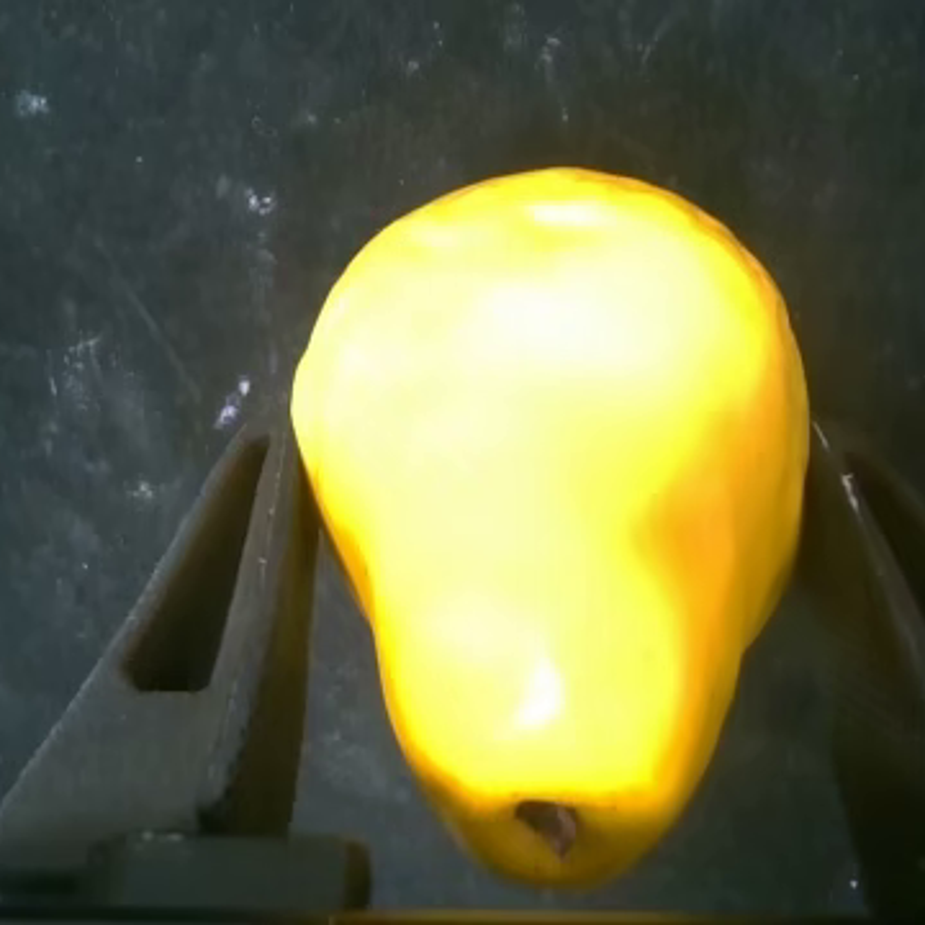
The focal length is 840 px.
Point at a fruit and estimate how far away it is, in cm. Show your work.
Pixel: (553, 394)
Endpoints: (477, 187), (685, 803)
Apparent span = √((685 - 477)² + (803 - 187)²) = 650 px
True span ≈ 7.7 cm
Depth = focal length × true span / apparent span = 840 × 7.7 / 650 = 10.0 cm
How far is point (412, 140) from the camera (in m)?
0.128
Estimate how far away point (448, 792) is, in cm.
9.0
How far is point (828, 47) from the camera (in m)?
0.116
